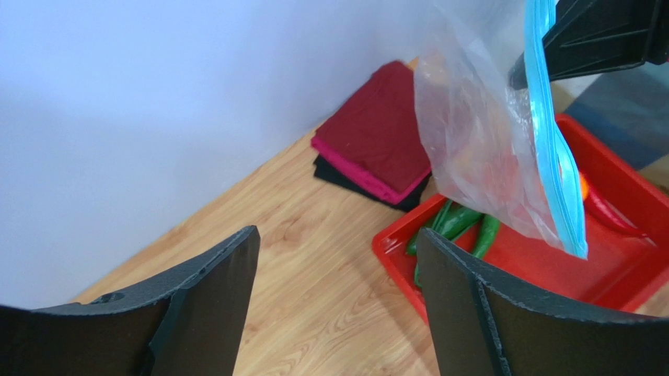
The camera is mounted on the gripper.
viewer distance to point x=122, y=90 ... 393 millimetres
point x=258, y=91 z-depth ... 535 millimetres
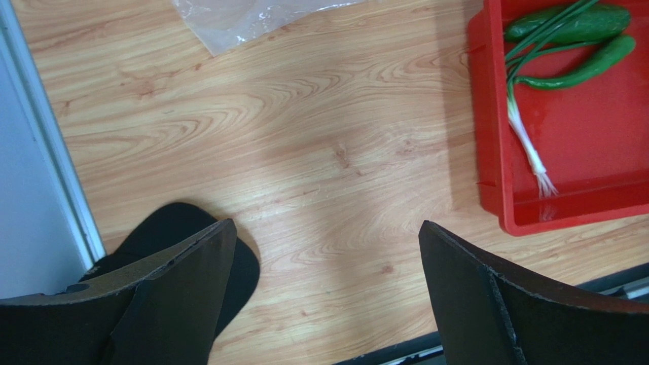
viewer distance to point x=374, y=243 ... 458 millimetres
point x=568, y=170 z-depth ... 475 millimetres
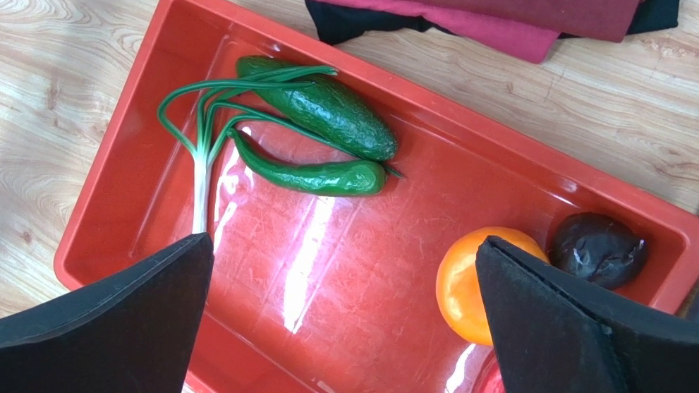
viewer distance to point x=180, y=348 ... 123 millimetres
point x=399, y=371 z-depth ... 394 millimetres
